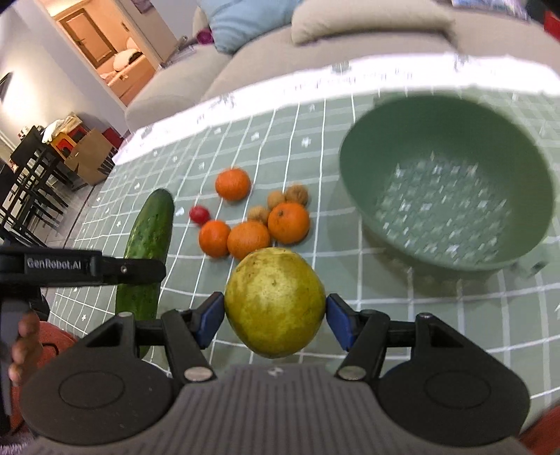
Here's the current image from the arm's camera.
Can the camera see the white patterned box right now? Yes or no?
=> No.
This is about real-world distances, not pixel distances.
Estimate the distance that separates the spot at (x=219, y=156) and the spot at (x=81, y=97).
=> About 210.1 cm apart.
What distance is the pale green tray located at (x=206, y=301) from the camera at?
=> This photo doesn't show any pale green tray.
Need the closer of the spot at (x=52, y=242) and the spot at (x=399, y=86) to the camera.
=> It's the spot at (x=399, y=86).
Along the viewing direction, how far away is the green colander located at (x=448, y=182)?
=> Close to 23.9 cm.
